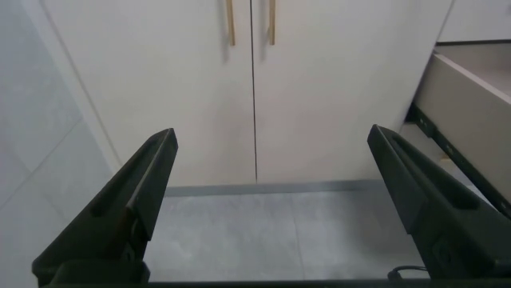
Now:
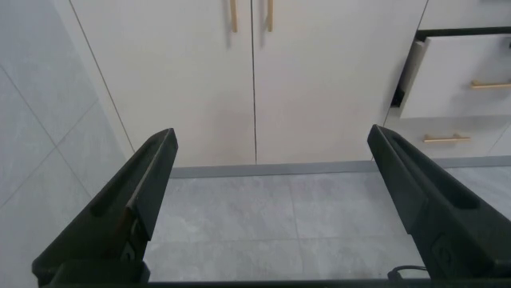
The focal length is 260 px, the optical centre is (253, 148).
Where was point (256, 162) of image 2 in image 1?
[257, 179]
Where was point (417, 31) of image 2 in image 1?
[437, 43]
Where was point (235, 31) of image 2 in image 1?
[233, 44]
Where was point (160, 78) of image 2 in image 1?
[150, 95]
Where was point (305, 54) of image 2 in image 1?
[311, 69]
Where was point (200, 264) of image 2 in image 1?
out of view
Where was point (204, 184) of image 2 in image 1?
[201, 203]
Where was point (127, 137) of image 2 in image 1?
[116, 156]
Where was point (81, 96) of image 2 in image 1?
[61, 115]
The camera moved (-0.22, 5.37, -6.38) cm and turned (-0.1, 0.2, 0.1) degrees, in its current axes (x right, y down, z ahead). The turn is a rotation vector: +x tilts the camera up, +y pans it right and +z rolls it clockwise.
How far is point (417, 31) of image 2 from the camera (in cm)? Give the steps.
Same point in image 1: (437, 43)
Lens distortion: small
Corrected for the turn = (437, 43) rotated by (0.1, -0.2, -0.1) degrees = (436, 42)
Disparity in x = 436 − 417 = 19 px
Pixels from centre = 436 − 253 = 183 px
Depth = (focal length × move right − pixels from centre × move ahead) ÷ disparity = (260 × (-0.22) − 183 × (-6.38)) ÷ 19 = (-57.2 − (-1167.54)) ÷ 19 = 1110.34 ÷ 19 = 58.4 cm
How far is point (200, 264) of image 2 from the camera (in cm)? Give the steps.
Same point in image 1: out of view, so can't triangulate
Depth ≈ 71.9 cm
